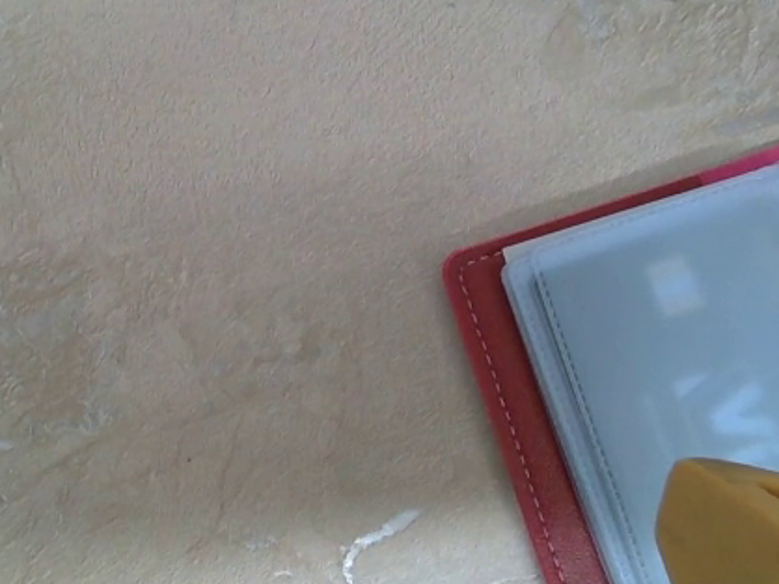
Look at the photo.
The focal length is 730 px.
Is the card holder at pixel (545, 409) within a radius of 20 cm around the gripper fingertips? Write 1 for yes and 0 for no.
1

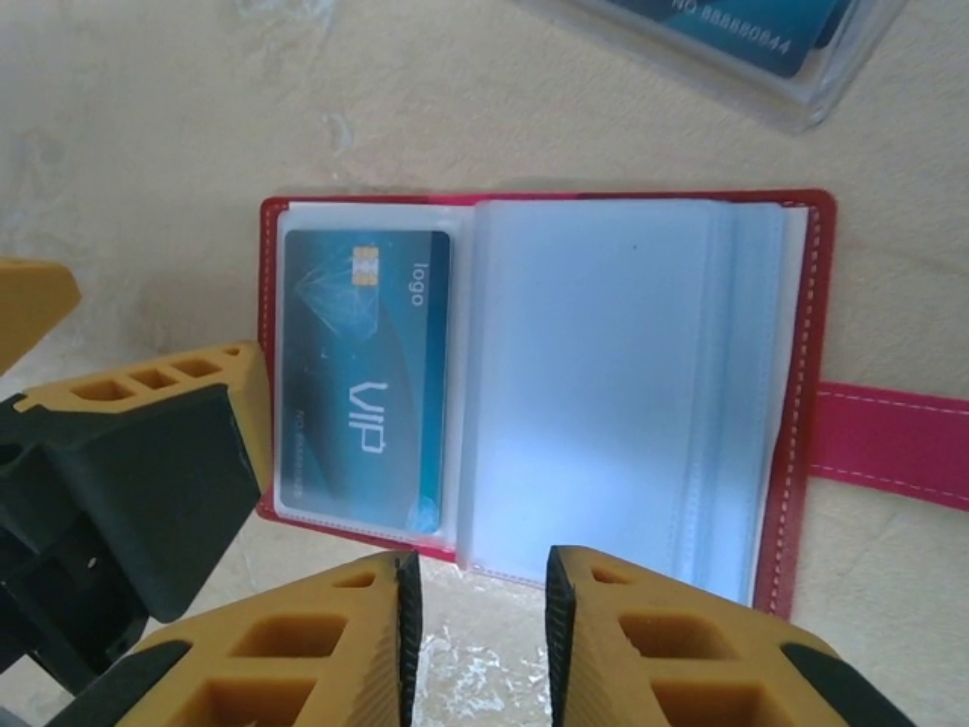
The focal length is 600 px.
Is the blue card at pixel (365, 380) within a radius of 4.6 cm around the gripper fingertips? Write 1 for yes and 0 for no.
0

